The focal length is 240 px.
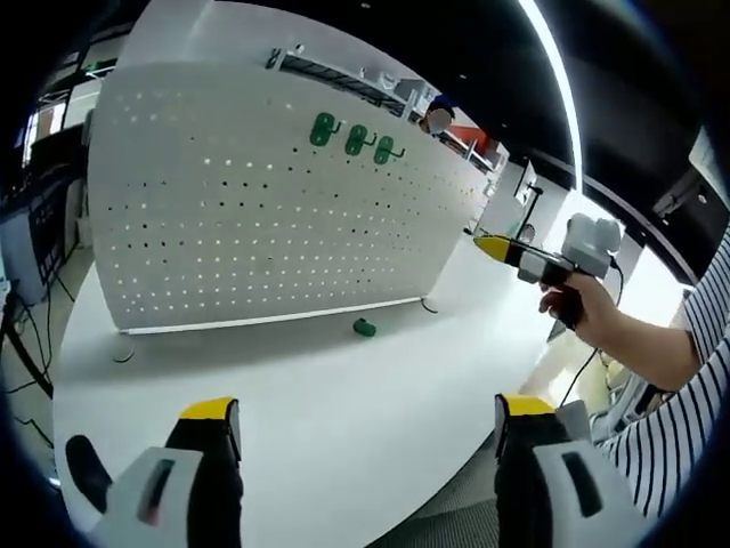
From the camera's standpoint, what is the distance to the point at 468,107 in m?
2.991

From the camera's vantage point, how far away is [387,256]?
1.521 ft

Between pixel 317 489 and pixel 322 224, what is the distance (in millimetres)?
351

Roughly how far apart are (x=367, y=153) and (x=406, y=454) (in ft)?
1.388

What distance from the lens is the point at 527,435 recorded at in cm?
6.1

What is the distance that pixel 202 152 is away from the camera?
0.188m

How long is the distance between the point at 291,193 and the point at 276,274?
5.01 inches

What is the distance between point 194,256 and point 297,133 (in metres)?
0.201

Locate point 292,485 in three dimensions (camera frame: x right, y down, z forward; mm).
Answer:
(-83, 225, 192)

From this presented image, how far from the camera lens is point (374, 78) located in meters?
1.888

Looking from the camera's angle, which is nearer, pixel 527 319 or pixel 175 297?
pixel 175 297

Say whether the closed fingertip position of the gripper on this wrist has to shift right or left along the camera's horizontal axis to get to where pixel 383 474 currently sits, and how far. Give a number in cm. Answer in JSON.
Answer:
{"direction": "right", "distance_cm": 2.4}

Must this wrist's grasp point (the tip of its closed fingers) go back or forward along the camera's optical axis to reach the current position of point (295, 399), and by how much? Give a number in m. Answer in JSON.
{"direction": "forward", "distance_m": 0.171}

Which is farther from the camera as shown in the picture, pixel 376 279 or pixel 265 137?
pixel 376 279

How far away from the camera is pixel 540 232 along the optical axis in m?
4.426

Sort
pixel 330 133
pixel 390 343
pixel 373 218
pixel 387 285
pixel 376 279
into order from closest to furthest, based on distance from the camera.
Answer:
pixel 330 133 → pixel 373 218 → pixel 390 343 → pixel 376 279 → pixel 387 285

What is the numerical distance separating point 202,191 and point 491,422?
0.574 metres

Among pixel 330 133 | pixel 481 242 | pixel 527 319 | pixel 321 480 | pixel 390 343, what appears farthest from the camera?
pixel 527 319

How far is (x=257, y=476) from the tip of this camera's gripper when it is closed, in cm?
21.0

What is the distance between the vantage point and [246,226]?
277mm

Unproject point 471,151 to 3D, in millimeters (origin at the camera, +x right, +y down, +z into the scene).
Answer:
(1655, -2109, 3116)

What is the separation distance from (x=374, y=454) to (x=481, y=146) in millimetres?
5029

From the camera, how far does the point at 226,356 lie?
0.303m

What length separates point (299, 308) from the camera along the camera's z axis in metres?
0.420

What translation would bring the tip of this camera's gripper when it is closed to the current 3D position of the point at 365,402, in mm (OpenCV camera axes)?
(1, 124, 206)

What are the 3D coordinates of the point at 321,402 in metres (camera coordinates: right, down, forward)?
(-0.064, 0.163, 0.305)
